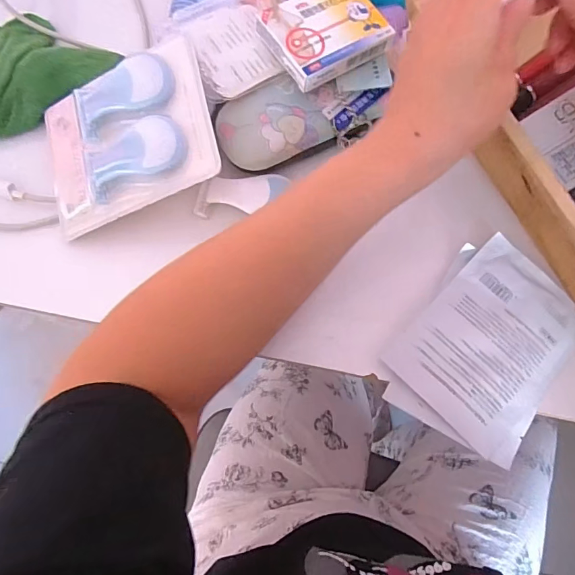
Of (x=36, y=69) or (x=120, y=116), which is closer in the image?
(x=120, y=116)

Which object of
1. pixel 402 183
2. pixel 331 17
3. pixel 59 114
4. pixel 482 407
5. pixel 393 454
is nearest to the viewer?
pixel 402 183

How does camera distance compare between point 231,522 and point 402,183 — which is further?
point 231,522

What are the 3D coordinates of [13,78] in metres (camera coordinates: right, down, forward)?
(-0.205, -0.158, 0.343)

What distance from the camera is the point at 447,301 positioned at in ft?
0.933

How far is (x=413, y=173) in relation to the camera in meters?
0.225

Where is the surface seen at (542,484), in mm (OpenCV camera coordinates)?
(317, 244, 485)

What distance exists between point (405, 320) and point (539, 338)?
9.4 cm

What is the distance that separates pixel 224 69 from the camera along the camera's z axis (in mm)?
311

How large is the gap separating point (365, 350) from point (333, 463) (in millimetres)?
264

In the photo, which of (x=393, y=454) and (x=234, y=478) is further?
(x=393, y=454)

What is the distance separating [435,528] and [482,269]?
0.326 metres

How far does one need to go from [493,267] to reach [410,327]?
0.077 m

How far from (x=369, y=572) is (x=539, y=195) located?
0.848 ft

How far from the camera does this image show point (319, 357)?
0.288 metres

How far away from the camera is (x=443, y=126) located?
0.212 metres

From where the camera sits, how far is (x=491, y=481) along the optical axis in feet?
1.563

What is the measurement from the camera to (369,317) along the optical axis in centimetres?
28.8

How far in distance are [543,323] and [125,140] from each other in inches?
12.22

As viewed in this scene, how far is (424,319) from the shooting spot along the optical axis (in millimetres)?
282

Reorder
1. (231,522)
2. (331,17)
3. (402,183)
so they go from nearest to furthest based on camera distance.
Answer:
1. (402,183)
2. (331,17)
3. (231,522)

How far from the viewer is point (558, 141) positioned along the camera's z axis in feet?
0.915

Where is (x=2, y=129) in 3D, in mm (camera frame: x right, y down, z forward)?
(-216, -121, 347)
